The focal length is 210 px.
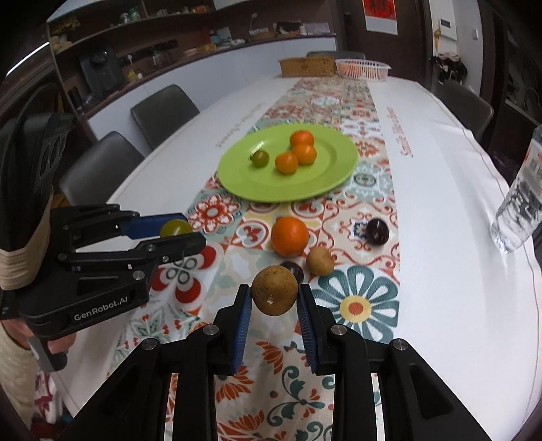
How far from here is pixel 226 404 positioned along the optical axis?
0.135 metres

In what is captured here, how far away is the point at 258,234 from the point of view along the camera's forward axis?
245mm

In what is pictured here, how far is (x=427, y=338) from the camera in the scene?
0.446 feet

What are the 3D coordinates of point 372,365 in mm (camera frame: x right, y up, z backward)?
(37, -50, -61)

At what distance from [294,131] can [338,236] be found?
0.242 m

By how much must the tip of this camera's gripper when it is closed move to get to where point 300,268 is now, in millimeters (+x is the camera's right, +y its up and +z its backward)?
(23, 5, -60)

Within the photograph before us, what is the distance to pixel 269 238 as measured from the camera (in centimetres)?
23.8

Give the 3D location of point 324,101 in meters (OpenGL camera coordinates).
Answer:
(0.142, 0.376, -0.499)

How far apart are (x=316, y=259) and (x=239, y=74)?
199.0cm

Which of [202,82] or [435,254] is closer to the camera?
[435,254]

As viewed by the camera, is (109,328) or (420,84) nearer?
(109,328)

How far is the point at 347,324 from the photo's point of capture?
0.537 ft

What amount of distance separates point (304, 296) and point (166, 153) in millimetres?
531

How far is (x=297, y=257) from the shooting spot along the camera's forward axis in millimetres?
216

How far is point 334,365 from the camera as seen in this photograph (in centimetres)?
6.4

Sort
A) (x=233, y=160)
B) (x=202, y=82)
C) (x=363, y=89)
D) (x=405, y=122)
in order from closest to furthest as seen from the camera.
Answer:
(x=233, y=160), (x=405, y=122), (x=363, y=89), (x=202, y=82)

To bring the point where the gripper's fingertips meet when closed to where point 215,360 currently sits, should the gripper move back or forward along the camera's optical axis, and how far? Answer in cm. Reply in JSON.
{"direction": "back", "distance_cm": 6.5}

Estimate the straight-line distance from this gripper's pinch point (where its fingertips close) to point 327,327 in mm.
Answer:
54

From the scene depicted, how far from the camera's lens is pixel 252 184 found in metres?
0.289

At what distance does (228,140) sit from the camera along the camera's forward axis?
0.422 meters

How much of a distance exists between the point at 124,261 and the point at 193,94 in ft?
4.768

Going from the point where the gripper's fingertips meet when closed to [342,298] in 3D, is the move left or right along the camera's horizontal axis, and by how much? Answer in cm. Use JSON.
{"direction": "right", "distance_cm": 6.2}

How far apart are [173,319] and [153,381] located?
6.64 inches

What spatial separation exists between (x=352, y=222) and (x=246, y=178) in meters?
0.165

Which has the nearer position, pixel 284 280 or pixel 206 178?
pixel 284 280

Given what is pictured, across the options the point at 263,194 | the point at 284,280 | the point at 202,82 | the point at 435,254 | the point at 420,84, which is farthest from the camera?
the point at 202,82

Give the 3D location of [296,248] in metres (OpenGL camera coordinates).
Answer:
(0.021, -0.014, -0.196)
